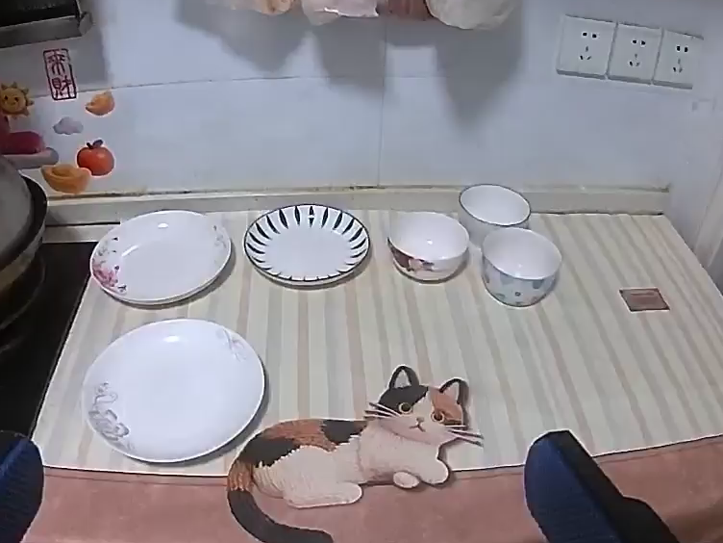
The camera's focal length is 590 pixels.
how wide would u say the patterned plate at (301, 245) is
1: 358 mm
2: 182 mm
2
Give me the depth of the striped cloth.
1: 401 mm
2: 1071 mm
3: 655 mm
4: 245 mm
3
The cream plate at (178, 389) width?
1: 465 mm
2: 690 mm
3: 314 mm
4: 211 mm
4
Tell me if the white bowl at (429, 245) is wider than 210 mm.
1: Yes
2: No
2
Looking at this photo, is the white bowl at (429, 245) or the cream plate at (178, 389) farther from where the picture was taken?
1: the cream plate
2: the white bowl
2
